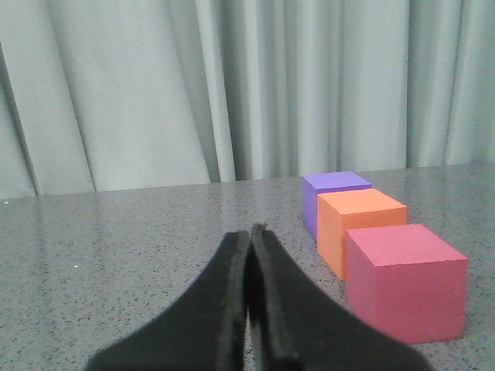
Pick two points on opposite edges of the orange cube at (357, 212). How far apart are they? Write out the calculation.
Real size ≈ 8.1 cm
Endpoints: (318, 249), (380, 192)
Apparent size = √((380 - 318)² + (249 - 192)²) = 84 px
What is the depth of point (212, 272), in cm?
9.1
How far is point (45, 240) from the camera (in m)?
0.461
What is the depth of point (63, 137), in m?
0.628
